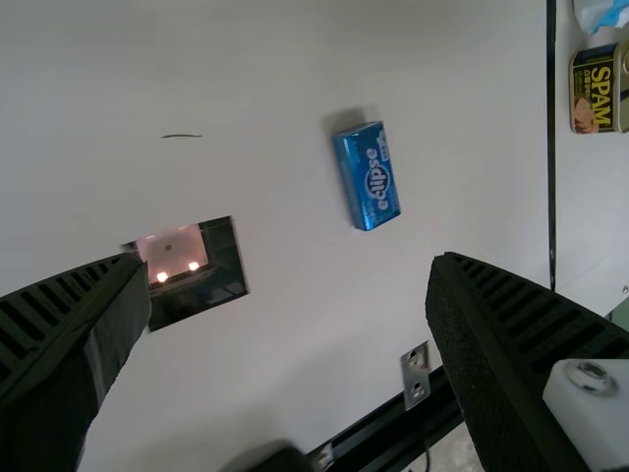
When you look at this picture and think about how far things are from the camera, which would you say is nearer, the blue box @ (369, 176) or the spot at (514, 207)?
The blue box @ (369, 176) is nearer.
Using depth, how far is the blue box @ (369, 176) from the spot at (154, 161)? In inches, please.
roughly 6 in
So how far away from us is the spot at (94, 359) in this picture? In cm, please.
Close to 8 cm.
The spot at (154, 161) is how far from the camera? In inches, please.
The camera is 9 in from the spot at (154, 161).
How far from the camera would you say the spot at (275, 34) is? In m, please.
It's 0.25 m away.
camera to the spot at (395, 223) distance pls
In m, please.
About 0.34 m.
